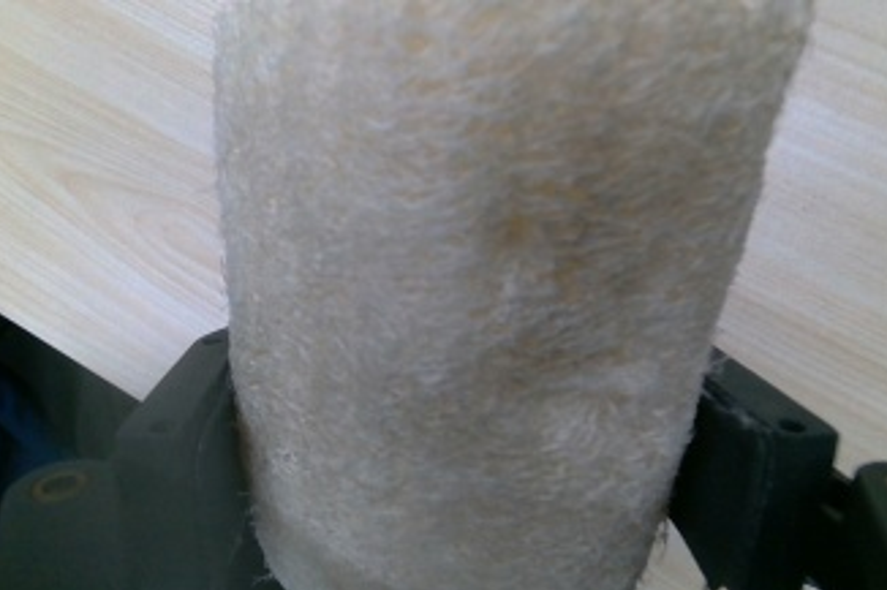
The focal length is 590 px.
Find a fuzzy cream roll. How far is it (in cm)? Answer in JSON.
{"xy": [493, 156], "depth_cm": 4.9}
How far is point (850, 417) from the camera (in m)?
0.19
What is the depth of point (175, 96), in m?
0.22
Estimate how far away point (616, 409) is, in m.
0.06
